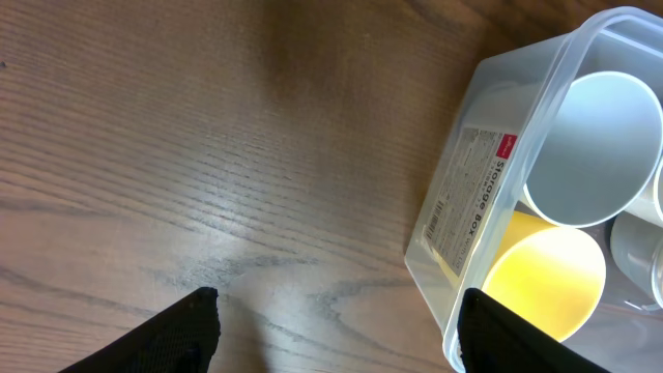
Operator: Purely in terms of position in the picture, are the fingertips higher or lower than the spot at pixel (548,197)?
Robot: In the picture, the fingertips appear lower than the spot at pixel (548,197).
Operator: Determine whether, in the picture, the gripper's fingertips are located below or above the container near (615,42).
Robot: In the picture, the gripper's fingertips are below the container near (615,42).
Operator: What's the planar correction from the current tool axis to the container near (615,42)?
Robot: Move the gripper 5.1 inches right and 2.5 inches up.
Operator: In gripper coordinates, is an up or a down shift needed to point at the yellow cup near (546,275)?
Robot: Go down.
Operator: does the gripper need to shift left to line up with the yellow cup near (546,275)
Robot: Nope.
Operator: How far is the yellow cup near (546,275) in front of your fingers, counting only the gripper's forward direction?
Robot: 3.5 inches ahead.
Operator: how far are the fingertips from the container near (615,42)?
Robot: Roughly 6.9 inches.
